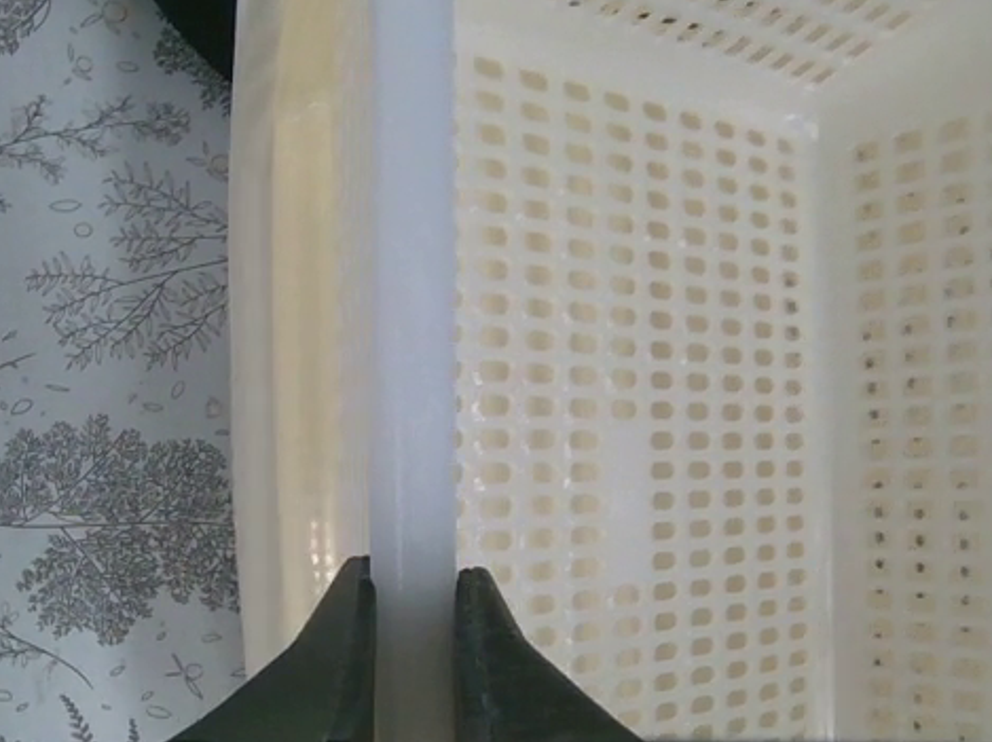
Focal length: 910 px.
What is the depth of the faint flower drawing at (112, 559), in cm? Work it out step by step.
True size ≈ 8.9 cm
Edges: (104, 417), (118, 640)
Size in the image = √((118 − 104)² + (640 − 417)²) = 223 px
Depth = focal length × true size / size in the image = 910 × 8.9 / 223 = 36.3 cm
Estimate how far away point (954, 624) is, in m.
0.304
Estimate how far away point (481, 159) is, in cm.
27.9
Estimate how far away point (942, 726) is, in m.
0.310
